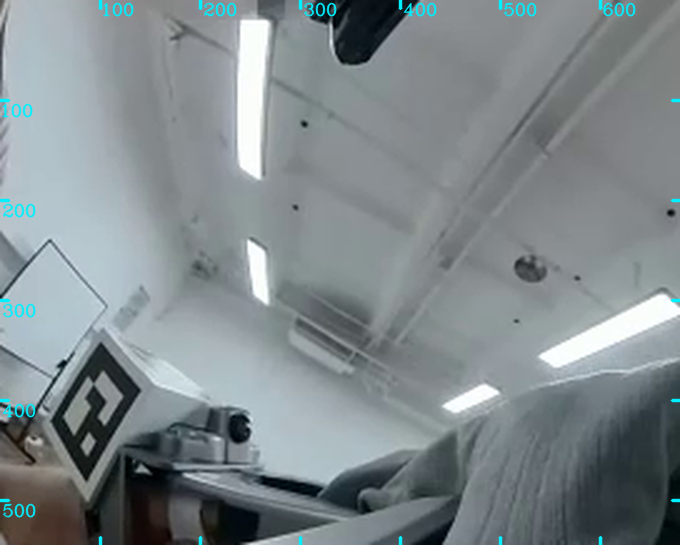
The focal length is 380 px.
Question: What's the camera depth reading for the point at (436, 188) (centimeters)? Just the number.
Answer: 298

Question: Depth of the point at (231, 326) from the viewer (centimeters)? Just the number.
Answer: 603

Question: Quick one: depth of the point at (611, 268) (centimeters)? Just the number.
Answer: 252

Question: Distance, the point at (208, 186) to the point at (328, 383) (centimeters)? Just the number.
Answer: 311

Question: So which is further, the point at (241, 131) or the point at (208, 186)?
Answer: point at (208, 186)

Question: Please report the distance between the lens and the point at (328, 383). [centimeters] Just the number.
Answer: 572

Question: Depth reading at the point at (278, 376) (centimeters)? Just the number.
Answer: 572

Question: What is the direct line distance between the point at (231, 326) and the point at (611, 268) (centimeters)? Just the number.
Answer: 523

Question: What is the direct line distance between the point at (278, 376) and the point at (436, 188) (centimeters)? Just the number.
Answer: 387

